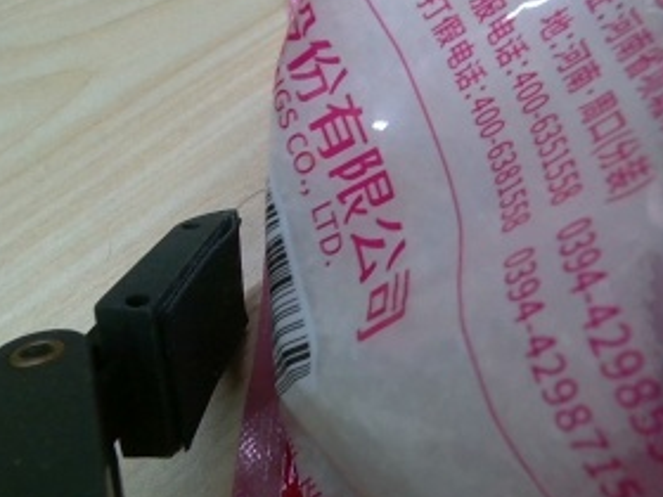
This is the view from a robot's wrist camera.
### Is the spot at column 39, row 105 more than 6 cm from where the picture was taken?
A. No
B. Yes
B

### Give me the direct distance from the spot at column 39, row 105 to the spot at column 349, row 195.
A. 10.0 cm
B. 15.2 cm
A

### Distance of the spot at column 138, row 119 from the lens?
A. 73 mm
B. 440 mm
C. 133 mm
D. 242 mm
C

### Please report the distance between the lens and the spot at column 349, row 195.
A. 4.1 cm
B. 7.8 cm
B

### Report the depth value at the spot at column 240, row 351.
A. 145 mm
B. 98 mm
B

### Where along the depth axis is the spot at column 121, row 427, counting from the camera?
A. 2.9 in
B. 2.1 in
A

